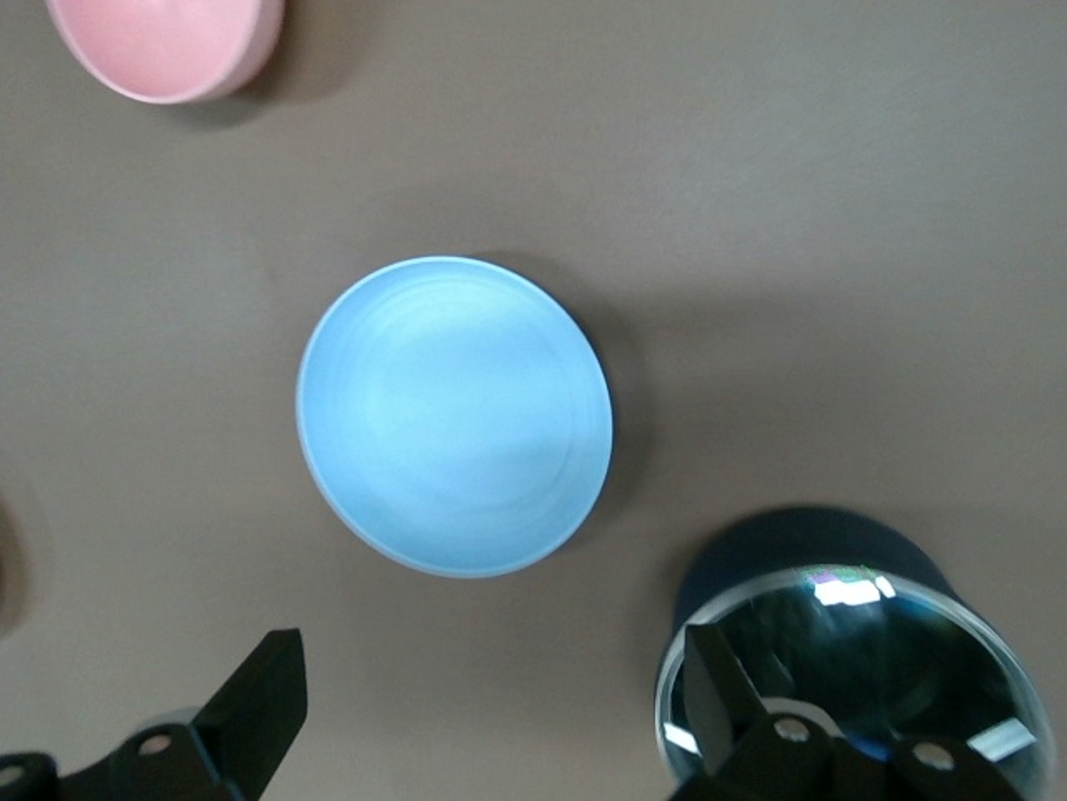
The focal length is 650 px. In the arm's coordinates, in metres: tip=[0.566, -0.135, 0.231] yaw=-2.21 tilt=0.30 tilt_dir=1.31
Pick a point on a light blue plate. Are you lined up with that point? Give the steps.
Light blue plate: at (454, 404)
Going straight down, the gripper lands at: (626, 414)
Offset right in the image ~ -0.109 m
Offset up in the image ~ 0.002 m
Image right, in the arm's axes = (cos(yaw), sin(yaw)) = (cos(-2.21), sin(-2.21)) = (-0.597, -0.803)
Image up, in the arm's axes = (-sin(yaw), cos(yaw)) = (0.803, -0.597)
Move = offset right * image right + offset up * image up = -0.109 * (-0.597, -0.803) + 0.002 * (0.803, -0.597) = (0.067, 0.086) m
New position = tip + move = (0.566, -0.135) + (0.067, 0.086) = (0.633, -0.049) m
Distance to move = sqrt(0.067**2 + 0.086**2) = 0.109 m
Lined up (within 0.02 m)? 0.109 >= 0.02, so no
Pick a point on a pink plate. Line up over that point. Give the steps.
Pink plate: at (160, 50)
Going straight down, the gripper lands at: (626, 414)
Offset right in the image ~ -0.289 m
Offset up in the image ~ 0.221 m
Image right, in the arm's axes = (cos(yaw), sin(yaw)) = (cos(-2.21), sin(-2.21)) = (-0.597, -0.803)
Image up, in the arm's axes = (-sin(yaw), cos(yaw)) = (0.803, -0.597)
Move = offset right * image right + offset up * image up = -0.289 * (-0.597, -0.803) + 0.221 * (0.803, -0.597) = (0.350, 0.100) m
New position = tip + move = (0.566, -0.135) + (0.350, 0.100) = (0.916, -0.035) m
Distance to move = sqrt(0.350**2 + 0.100**2) = 0.364 m
Already lined up (within 0.02 m)? 0.364 >= 0.02, so no
